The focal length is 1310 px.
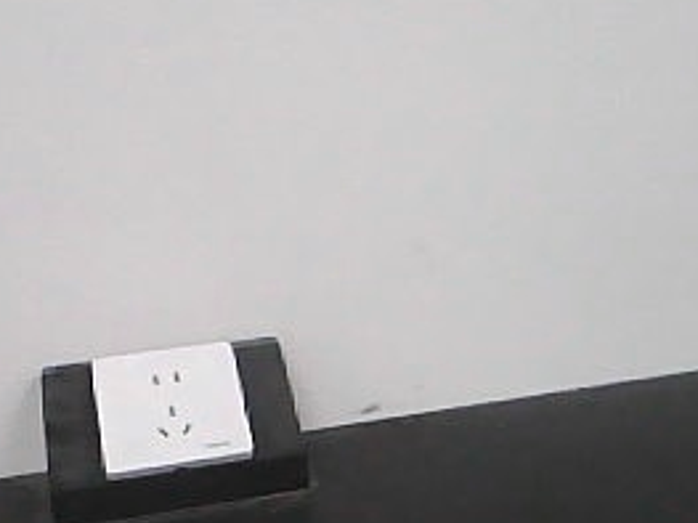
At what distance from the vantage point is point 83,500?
0.730 m

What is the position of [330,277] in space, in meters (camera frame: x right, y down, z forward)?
(-0.011, 0.010, 0.824)

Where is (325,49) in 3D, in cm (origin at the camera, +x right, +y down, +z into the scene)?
(-1.4, -12.5, 78.4)

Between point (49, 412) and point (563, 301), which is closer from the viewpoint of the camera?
point (49, 412)

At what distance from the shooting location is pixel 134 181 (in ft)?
2.572

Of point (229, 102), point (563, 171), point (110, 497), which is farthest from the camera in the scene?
point (563, 171)

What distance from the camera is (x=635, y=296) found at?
0.870m

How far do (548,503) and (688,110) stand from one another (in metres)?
0.286

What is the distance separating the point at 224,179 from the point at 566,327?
0.249 metres

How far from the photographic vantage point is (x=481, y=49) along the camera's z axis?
804 millimetres

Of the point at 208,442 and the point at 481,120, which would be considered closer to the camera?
the point at 208,442

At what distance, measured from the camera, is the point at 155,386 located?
0.777m

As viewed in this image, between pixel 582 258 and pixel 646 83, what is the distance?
118 millimetres

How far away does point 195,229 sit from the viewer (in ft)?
2.622

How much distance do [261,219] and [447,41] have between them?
0.509 ft

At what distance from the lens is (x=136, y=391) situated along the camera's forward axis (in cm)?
77.4

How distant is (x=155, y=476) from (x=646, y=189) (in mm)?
365

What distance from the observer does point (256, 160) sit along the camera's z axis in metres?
0.795

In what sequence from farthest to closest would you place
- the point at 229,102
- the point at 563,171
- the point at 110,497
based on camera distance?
the point at 563,171 → the point at 229,102 → the point at 110,497

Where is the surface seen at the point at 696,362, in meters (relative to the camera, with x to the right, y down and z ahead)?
(0.239, 0.069, 0.891)

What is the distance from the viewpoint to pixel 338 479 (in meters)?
0.768

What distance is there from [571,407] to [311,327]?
0.582 ft
